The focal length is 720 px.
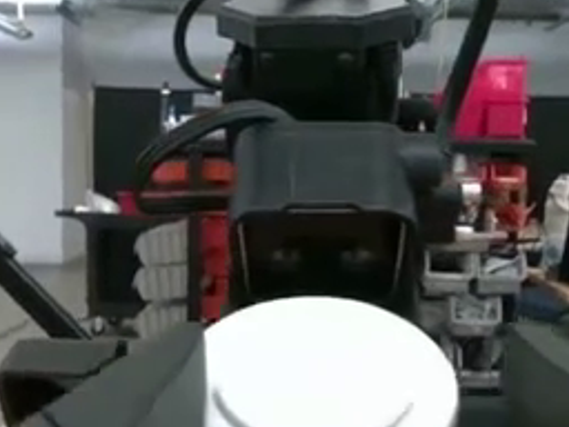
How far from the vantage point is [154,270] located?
2829 mm

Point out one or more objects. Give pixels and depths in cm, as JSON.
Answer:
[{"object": "cap", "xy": [327, 401], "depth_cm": 10.7}]

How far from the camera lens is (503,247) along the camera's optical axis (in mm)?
2230

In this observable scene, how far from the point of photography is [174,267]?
2792 mm

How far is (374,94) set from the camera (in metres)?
0.244

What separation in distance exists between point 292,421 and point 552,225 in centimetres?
235.8

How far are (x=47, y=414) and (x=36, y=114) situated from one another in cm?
524.0

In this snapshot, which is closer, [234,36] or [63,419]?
[63,419]

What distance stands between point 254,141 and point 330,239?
36 millimetres

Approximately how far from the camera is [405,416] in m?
0.105

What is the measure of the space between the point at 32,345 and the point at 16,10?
5301 millimetres

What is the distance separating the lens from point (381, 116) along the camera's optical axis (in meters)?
0.249

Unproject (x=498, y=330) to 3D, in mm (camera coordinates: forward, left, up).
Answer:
(2213, -664, -362)

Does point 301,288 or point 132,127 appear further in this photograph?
point 132,127

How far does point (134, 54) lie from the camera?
501.9cm

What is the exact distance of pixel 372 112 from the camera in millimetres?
245

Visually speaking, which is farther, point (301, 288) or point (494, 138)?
point (494, 138)

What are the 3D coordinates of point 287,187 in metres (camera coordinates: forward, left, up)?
(0.185, -0.001, 0.006)
